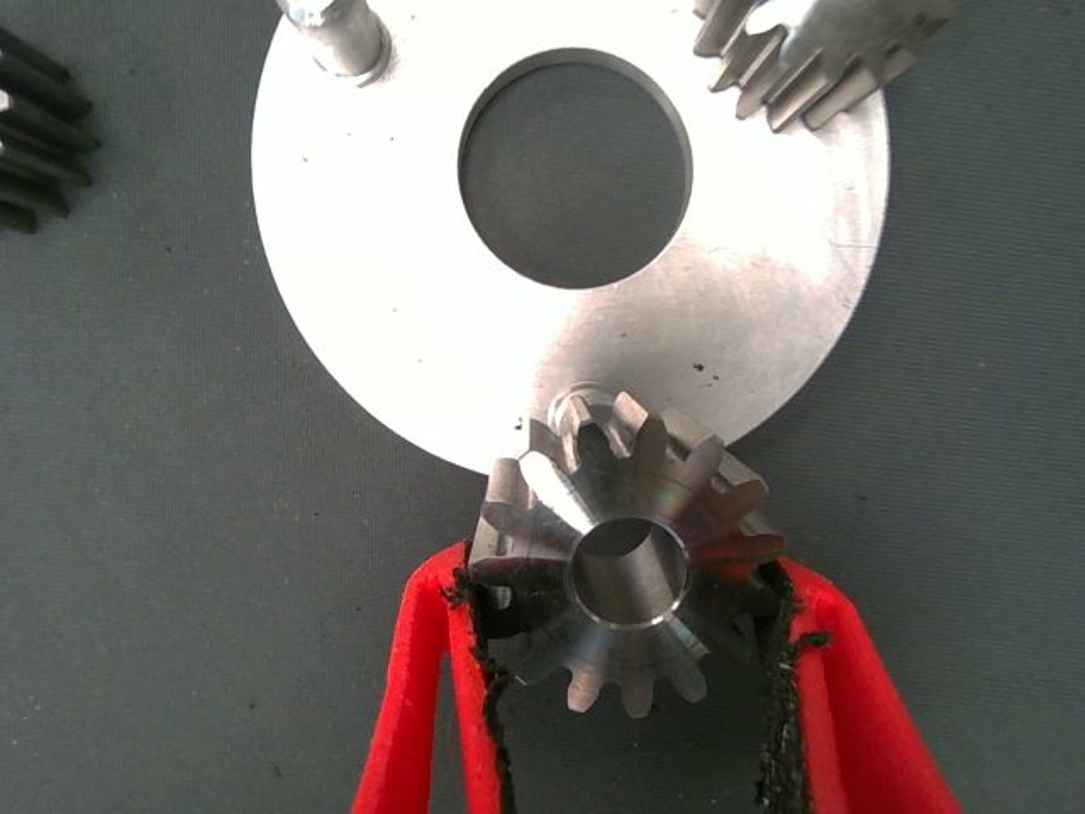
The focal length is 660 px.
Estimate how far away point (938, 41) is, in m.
0.147
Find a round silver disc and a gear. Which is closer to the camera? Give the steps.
Round silver disc: pixel (458, 348), depth ≈ 14.1 cm
Gear: pixel (589, 575), depth ≈ 8.5 cm
Compare the depths: 8.5 < 14.1
Closer: gear
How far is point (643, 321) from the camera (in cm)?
14.2
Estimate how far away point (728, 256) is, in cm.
14.2
